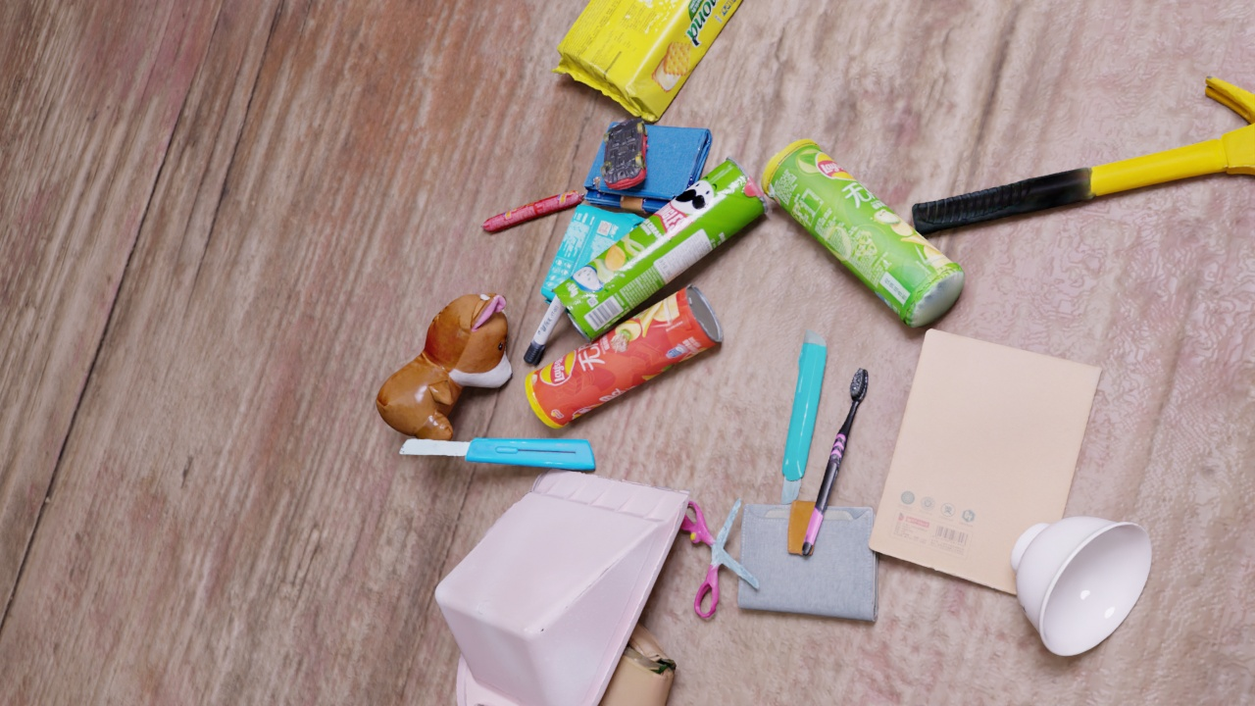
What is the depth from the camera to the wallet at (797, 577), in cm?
84.7
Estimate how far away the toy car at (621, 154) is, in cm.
100.0
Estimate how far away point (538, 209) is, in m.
1.098
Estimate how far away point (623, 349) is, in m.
0.934
